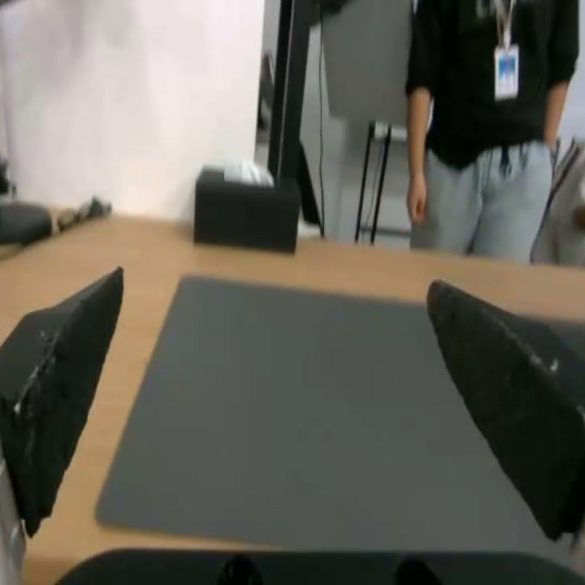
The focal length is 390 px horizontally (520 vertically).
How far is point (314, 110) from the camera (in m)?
2.694
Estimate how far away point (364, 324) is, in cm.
56.5
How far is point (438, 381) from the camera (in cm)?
46.8
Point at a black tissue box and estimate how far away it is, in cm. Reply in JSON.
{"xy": [236, 214], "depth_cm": 74.9}
